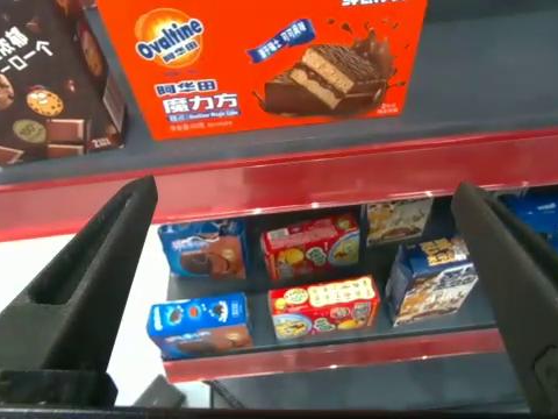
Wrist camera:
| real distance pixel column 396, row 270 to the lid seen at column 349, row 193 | No lid in view |
| pixel column 340, row 104 depth value | 9.1 in |
| the orange chocolate-wafer box seen at column 264, row 58 distance to camera | 8.0 in |
| pixel of the brown cookie box | column 13, row 80 |
